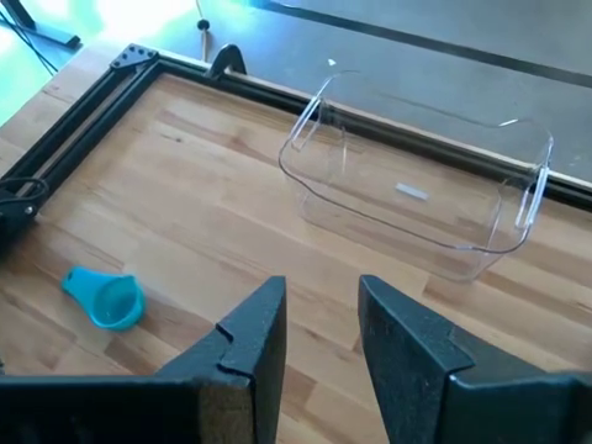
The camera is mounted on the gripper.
> How far are the tips of the gripper jaws from the basket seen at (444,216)?
(A) 42 cm (B) 70 cm (C) 26 cm
(A)
